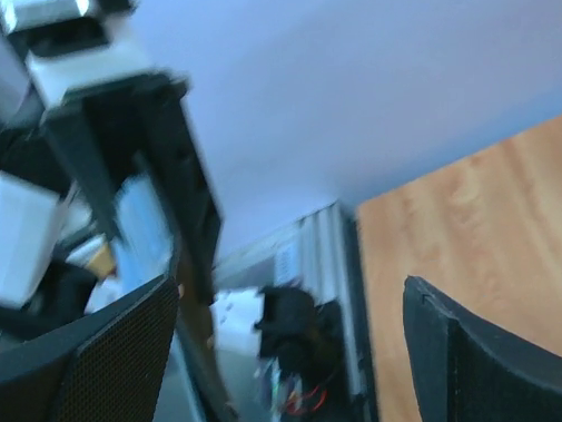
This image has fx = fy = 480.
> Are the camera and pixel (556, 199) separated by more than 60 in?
no
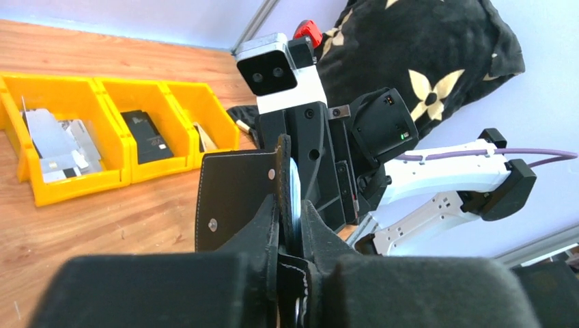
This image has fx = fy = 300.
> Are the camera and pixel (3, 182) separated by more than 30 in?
no
